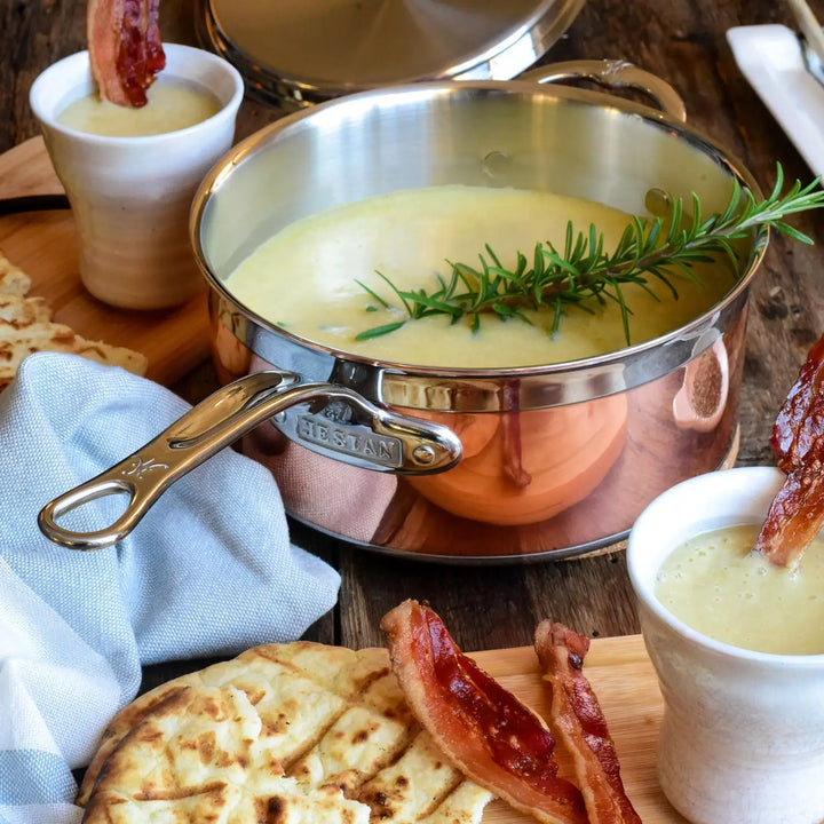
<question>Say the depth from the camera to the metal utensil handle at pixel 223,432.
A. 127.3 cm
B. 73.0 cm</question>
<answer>B</answer>
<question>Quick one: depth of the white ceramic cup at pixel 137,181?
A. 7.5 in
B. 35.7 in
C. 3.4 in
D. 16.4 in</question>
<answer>B</answer>
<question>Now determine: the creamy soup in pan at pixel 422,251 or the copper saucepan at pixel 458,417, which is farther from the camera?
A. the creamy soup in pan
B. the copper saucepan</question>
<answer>A</answer>
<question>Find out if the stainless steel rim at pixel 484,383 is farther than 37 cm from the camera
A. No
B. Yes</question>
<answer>B</answer>
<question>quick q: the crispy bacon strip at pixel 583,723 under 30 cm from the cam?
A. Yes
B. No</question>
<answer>B</answer>
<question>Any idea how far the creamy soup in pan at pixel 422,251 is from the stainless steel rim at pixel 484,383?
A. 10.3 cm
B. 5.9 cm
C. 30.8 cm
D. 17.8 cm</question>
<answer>D</answer>
